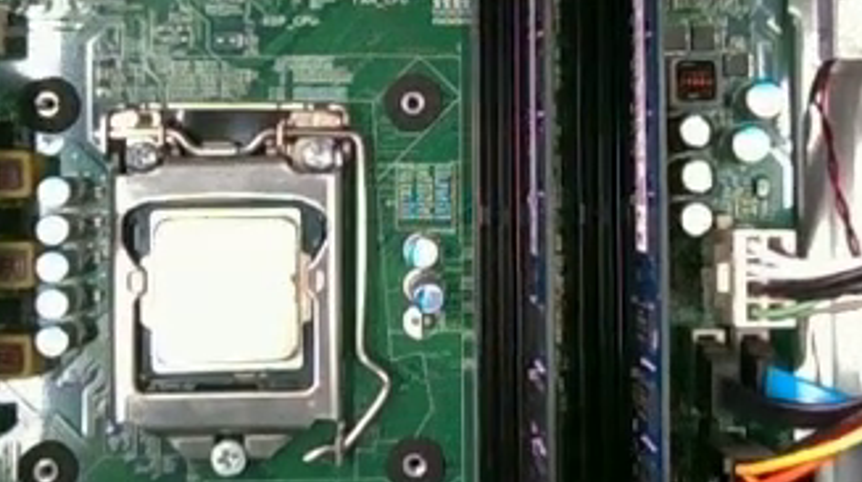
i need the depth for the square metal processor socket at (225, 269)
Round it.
roughly 21 cm
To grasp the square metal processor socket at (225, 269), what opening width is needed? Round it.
roughly 3 cm
